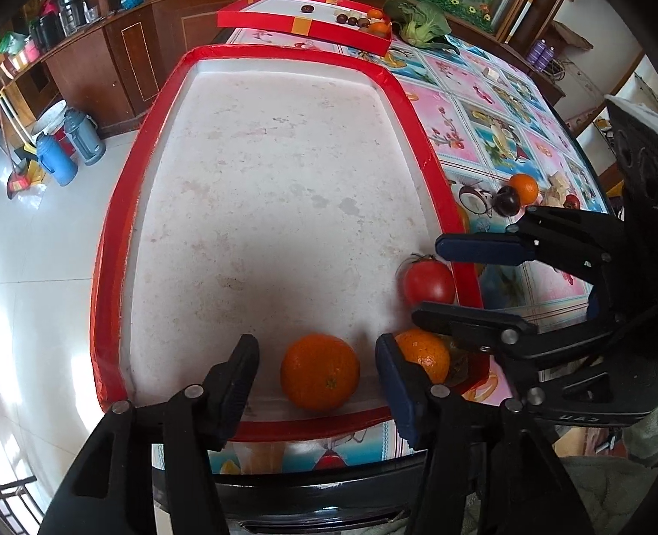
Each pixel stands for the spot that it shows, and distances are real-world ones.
Operator: What's the straight distance from the point at (373, 291) over to the point at (313, 444)?
Robot: 9.3 centimeters
Operator: What's the straight distance from the point at (348, 301) over to the point at (416, 151)?
Robot: 13.5 centimeters
Operator: What's the straight distance from the point at (287, 359) over to the point at (100, 193)?
Robot: 140.0 centimeters
Operator: Find the distance between the point at (100, 193) and the camera.
Robot: 88.7 centimeters
Operator: Work out how far the point at (373, 291) is from the camera's viewpoint.
Robot: 15.1 centimeters
Operator: How far into the scene is the point at (124, 189), counting from the camera?
Robot: 10.9 centimeters
